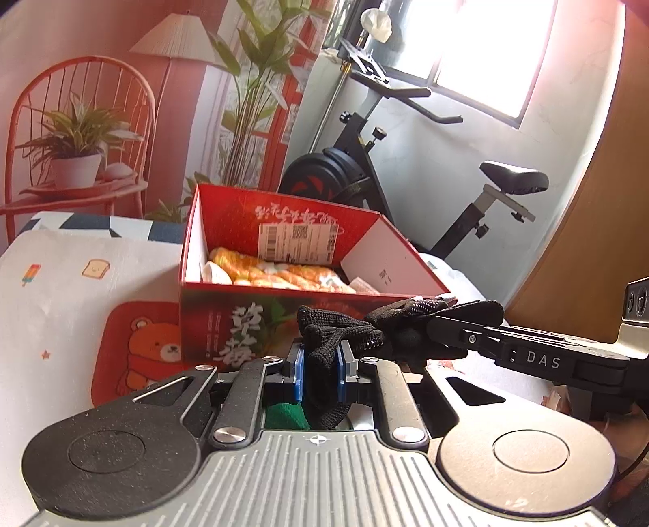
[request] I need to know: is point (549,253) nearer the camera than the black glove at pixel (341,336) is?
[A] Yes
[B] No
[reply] B
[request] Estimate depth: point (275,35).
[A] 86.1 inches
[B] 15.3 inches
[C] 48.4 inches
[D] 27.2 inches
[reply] D
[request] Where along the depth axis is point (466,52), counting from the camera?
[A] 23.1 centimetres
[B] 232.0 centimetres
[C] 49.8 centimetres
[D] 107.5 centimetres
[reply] D
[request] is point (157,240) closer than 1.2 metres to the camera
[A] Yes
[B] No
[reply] A
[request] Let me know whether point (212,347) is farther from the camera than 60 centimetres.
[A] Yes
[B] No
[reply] B
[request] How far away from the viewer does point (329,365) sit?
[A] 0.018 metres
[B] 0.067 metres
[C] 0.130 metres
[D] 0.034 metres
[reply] C
